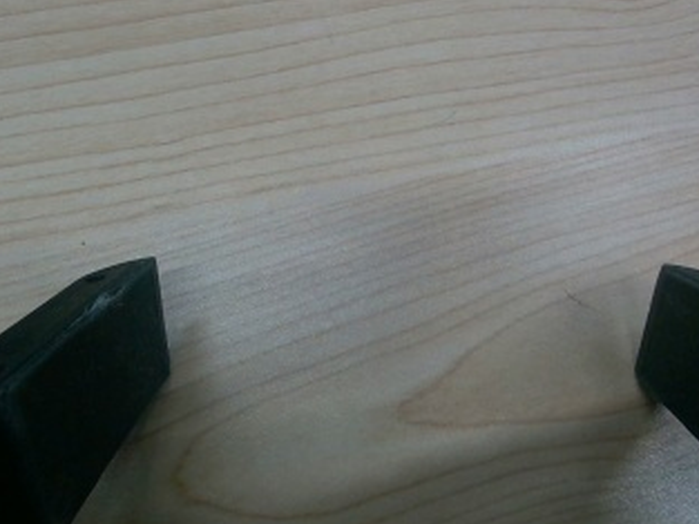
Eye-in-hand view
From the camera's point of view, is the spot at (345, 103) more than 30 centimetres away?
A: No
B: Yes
A

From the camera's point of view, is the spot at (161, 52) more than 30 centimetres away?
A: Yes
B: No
B

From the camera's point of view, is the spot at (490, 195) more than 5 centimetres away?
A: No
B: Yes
B

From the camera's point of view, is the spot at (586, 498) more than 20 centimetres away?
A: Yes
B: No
B

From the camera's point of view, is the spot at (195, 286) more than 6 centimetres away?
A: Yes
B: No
A

